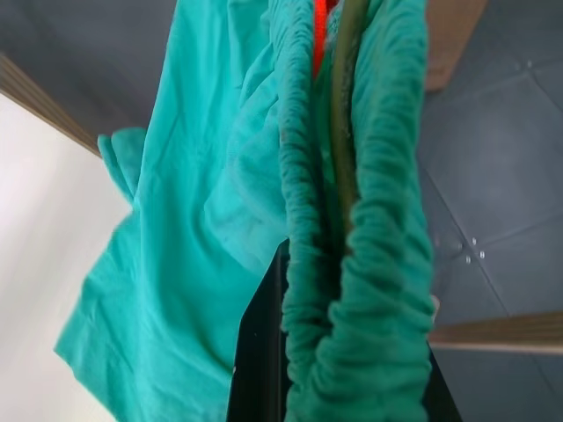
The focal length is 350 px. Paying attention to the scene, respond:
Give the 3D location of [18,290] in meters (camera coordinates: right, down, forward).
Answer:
(-0.201, 0.061, 0.262)

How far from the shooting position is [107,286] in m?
0.207

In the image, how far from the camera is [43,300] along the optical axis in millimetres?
257

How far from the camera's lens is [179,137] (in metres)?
0.201

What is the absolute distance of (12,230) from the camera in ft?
0.927

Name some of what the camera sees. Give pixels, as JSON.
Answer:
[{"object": "thin olive-green wire hanger", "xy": [345, 131]}]

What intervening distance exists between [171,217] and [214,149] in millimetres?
44

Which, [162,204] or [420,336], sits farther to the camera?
[162,204]

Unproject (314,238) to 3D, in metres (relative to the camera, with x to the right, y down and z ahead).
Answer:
(0.007, 0.005, 0.066)

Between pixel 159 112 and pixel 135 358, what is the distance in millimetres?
140

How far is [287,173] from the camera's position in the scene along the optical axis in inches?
2.73

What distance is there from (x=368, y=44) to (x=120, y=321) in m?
0.201

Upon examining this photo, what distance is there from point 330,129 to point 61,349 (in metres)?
0.223

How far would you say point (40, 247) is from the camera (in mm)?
274

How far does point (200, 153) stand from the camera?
7.72 inches

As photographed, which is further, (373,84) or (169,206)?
(169,206)

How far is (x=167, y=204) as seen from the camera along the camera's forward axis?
7.62 inches

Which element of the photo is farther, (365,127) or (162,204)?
(162,204)
